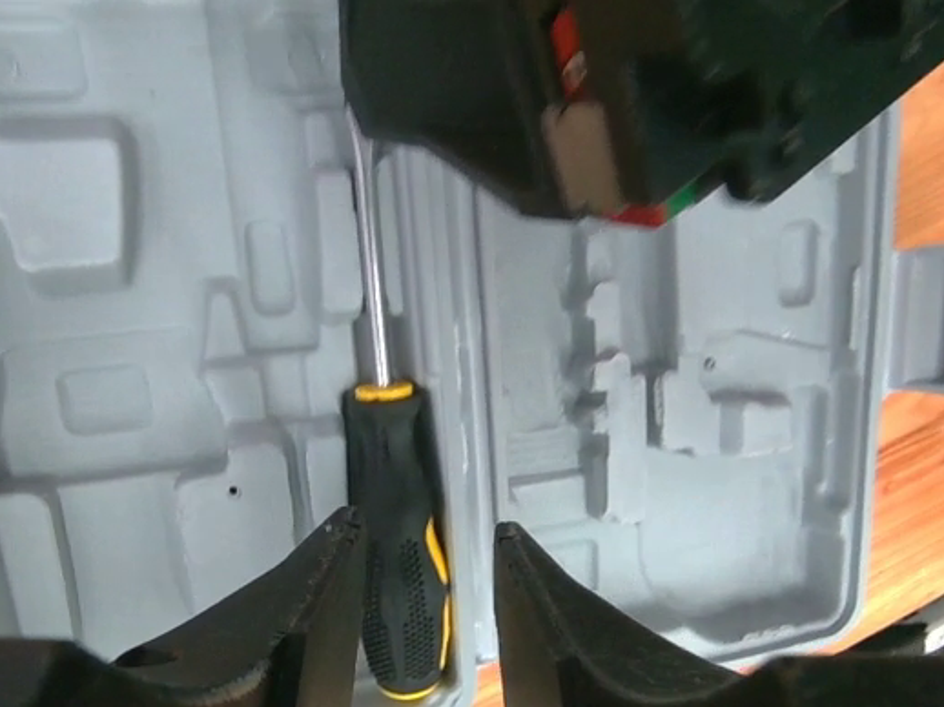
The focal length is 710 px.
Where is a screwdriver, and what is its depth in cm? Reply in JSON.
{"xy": [392, 478], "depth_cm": 17.6}
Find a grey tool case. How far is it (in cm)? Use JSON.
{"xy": [101, 201], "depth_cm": 16.4}
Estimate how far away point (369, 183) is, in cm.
17.4
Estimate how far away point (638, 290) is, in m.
0.20
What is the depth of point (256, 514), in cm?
18.3
